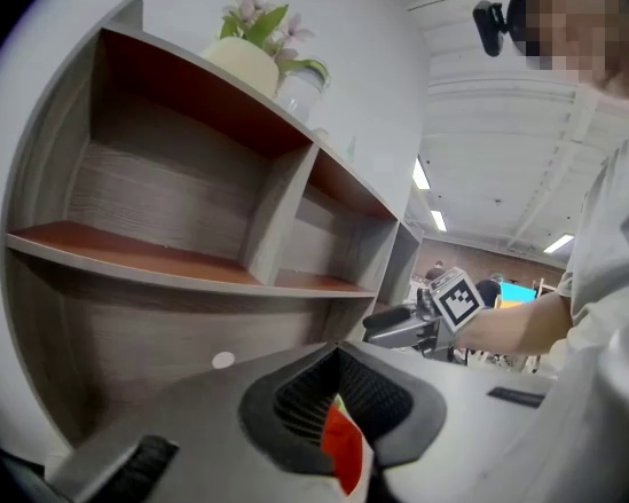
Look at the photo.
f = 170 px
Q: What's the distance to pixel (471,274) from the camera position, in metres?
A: 3.507 metres
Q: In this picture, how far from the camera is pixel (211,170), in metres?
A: 0.247 metres
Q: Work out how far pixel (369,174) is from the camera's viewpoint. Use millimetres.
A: 509 millimetres
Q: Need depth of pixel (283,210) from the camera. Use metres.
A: 0.222 metres
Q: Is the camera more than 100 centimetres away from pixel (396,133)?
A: nope
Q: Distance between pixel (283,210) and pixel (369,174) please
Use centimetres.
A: 40.5 centimetres
